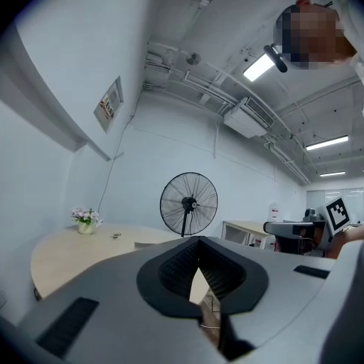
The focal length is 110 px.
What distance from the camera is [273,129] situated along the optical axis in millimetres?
2198

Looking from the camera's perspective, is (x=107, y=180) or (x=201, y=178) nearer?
(x=201, y=178)

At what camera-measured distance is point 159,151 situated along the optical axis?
188.8 cm

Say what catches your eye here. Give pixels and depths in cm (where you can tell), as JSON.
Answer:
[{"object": "standing fan", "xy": [188, 202], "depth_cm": 134.2}, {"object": "case", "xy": [148, 245]}]

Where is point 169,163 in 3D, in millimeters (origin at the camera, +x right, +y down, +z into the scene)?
(-240, -339, 1922)

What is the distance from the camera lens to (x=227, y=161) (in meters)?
2.27

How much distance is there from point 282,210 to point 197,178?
153.69 inches

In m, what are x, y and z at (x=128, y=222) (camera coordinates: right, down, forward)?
(-0.888, 0.671, 1.663)

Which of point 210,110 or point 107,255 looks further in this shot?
point 210,110

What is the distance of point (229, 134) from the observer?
2.35 metres

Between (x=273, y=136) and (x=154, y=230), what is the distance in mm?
3405

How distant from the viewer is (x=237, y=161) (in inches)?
92.83

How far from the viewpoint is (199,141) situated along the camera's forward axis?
2114mm

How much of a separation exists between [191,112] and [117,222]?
2564mm

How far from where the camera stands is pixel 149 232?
979 millimetres

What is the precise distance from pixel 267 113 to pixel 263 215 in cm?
269.5

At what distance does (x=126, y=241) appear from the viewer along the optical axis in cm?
67.7

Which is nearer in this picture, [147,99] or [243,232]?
[147,99]
